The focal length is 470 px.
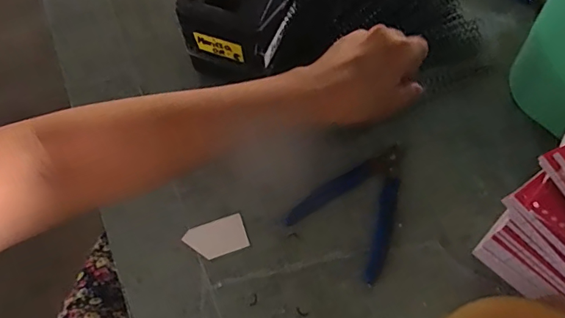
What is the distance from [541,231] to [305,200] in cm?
17.5

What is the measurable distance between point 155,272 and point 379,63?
24.1 centimetres

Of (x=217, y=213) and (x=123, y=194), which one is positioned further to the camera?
(x=217, y=213)

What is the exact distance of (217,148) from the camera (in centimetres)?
34.5

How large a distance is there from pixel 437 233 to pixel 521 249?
7.0 centimetres

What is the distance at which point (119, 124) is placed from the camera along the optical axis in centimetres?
32.1

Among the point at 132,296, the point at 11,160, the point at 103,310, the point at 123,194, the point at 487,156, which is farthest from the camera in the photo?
the point at 103,310

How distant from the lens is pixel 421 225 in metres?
0.393

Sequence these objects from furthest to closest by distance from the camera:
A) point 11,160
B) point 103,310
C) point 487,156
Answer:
point 103,310, point 487,156, point 11,160

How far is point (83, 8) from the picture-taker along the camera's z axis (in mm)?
525

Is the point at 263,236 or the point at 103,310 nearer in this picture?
the point at 263,236

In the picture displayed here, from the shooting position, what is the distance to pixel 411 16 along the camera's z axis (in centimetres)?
46.7

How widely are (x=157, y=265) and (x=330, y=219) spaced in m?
0.147

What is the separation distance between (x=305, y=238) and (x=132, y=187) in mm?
143

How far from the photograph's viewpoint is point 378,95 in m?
0.364

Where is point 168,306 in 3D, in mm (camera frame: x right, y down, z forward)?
(-90, 116, 370)

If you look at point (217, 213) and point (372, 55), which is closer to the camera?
point (372, 55)

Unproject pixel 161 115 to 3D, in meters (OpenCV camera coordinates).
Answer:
(-0.084, -0.031, 0.330)

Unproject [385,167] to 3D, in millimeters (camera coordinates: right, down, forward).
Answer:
(90, 8, 409)

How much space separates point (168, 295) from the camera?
373 mm

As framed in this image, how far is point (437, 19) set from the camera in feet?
1.551

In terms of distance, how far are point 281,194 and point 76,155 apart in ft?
0.543

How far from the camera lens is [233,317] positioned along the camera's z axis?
36.3 cm
